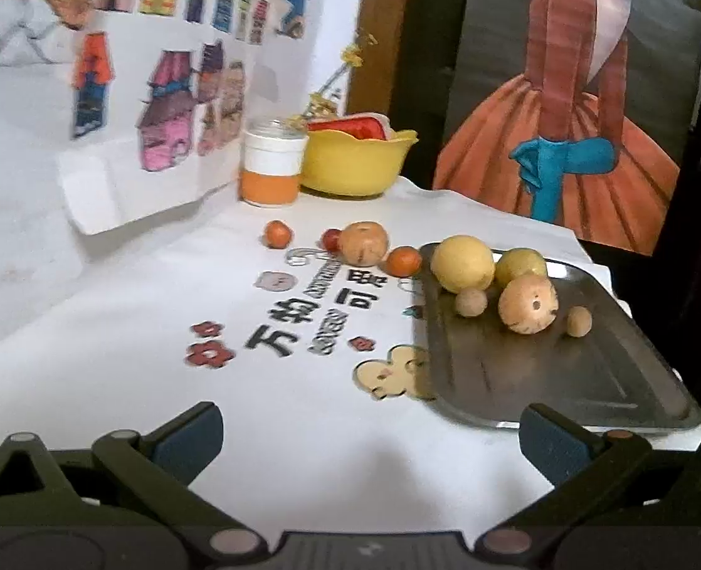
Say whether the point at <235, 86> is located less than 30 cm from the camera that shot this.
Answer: No.
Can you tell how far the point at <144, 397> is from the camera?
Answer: Close to 23.5 cm.
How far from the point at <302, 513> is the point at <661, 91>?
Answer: Around 111.6 cm.
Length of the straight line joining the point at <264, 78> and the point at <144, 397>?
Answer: Straight line: 48.2 cm.
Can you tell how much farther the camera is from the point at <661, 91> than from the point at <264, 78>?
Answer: Roughly 25.0 cm.
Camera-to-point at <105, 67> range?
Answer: It's about 28.7 cm away.
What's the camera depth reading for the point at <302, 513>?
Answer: The point at <302, 513> sits about 18.5 cm away.
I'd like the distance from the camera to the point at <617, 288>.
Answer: The camera is 103.6 cm from the point at <617, 288>.
